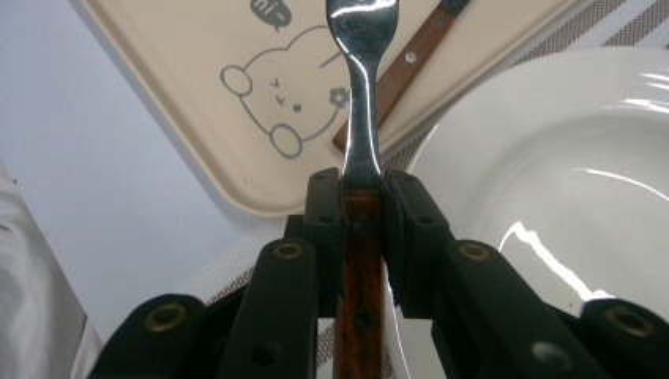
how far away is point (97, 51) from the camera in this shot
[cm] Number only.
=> 20.2
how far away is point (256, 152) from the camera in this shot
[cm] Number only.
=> 18.2
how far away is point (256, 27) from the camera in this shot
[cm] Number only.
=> 20.1
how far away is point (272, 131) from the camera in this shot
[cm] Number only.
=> 18.4
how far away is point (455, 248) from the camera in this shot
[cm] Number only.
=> 7.4
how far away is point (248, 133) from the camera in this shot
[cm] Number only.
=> 18.5
